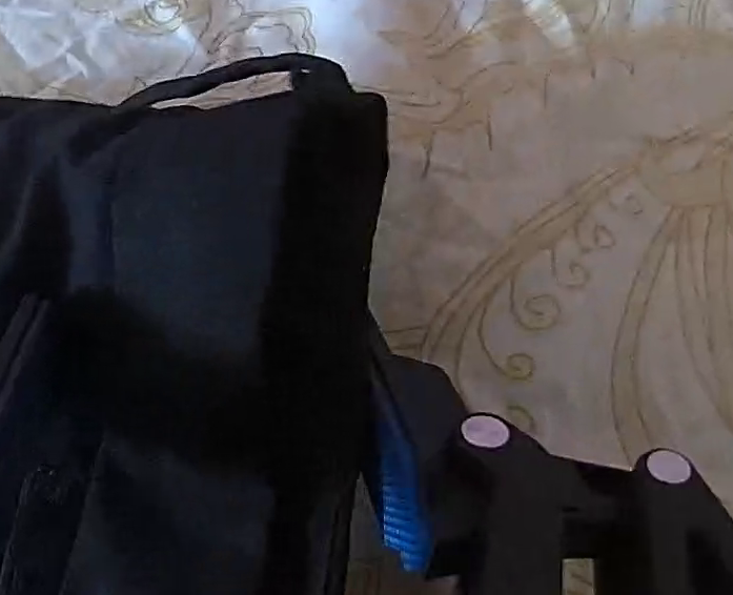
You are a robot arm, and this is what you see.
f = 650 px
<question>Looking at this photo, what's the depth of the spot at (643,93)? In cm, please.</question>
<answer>The camera is 14.7 cm from the spot at (643,93).</answer>
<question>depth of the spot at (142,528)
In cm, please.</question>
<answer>Somewhere near 10.6 cm.</answer>
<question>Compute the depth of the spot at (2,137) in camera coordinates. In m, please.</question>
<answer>Close to 0.132 m.</answer>
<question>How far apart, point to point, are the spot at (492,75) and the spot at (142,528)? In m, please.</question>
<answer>Straight line: 0.128 m.</answer>
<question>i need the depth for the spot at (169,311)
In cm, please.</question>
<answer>10.2 cm, roughly.</answer>
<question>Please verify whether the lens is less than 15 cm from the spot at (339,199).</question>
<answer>yes</answer>
